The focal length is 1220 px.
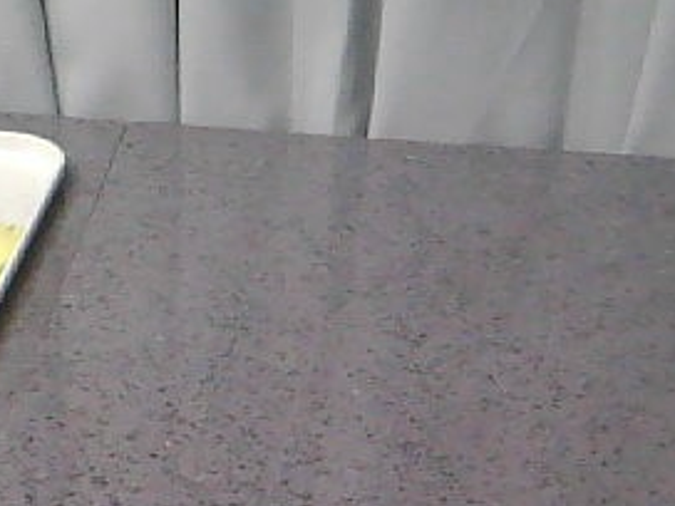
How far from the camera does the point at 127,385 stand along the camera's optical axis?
1.624 ft

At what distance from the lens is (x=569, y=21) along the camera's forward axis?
2.288ft

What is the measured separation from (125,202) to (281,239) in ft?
0.287

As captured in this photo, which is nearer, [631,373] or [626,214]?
[631,373]

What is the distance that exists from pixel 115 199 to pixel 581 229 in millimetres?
243

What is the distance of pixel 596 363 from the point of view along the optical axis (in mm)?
536

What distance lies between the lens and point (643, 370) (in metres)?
0.533

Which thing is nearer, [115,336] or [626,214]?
[115,336]

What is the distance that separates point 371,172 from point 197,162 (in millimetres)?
97

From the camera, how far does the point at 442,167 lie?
701 mm

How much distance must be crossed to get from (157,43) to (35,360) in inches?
10.22

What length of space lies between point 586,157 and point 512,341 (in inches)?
8.43

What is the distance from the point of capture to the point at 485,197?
670 mm

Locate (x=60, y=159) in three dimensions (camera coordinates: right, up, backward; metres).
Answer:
(-0.145, 0.049, -0.638)

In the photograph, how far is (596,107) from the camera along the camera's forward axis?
2.370ft

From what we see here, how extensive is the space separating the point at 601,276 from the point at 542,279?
0.030 metres

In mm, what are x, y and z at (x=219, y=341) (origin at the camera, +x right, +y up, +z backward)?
(-51, -38, -527)

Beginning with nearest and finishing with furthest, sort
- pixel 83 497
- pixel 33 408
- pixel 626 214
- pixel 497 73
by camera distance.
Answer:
pixel 83 497
pixel 33 408
pixel 626 214
pixel 497 73

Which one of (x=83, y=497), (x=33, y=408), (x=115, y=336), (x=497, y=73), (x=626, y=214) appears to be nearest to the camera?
(x=83, y=497)

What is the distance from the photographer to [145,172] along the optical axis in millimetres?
667

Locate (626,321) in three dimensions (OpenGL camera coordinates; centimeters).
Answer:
(13.2, -3.2, -56.7)

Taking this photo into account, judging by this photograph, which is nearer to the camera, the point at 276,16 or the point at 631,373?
the point at 631,373

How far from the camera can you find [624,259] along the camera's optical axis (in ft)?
2.034
